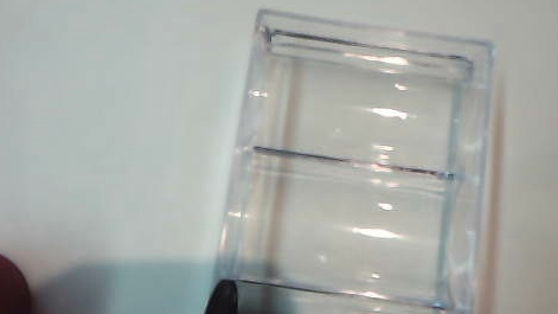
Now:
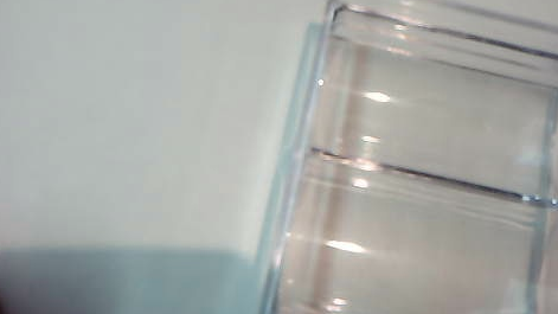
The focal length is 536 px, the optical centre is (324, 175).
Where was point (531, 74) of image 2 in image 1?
[437, 70]
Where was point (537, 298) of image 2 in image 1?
[446, 250]
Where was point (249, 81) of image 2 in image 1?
[206, 95]
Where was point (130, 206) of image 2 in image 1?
[120, 203]
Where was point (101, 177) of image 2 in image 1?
[95, 181]
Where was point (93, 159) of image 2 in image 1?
[87, 168]
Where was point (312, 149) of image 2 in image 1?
[260, 147]
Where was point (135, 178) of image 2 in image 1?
[122, 180]
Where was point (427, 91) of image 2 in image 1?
[351, 92]
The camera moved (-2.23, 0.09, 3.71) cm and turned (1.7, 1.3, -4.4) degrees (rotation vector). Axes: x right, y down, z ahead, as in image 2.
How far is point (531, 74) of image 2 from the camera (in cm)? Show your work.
Same point in image 1: (437, 70)
Lens distortion: small
Without the rotation = (437, 70) rotated by (-1.7, -1.3, 4.4) degrees = (431, 95)
Parallax in x = 431 − 531 = -100 px
Pixels from centre = 431 − 324 = 107 px
Depth = (focal length × move right − pixels from centre × move ahead) / parallax = (536 × (-2.23) − 107 × 3.71) / (-100) = (-1195.28 − 396.97) / (-100) = -1592.25 / (-100) = 15.9 cm
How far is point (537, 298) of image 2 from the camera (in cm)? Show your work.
Same point in image 1: (446, 250)
Lens distortion: small
Without the rotation = (446, 250) rotated by (-1.7, -1.3, 4.4) degrees = (427, 275)
Parallax in x = 427 − 537 = -110 px
Pixels from centre = 427 − 324 = 103 px
Depth = (focal length × move right − pixels from centre × move ahead) / parallax = (536 × (-2.23) − 103 × 3.71) / (-110) = (-1195.28 − 382.13) / (-110) = -1577.41 / (-110) = 14.3 cm
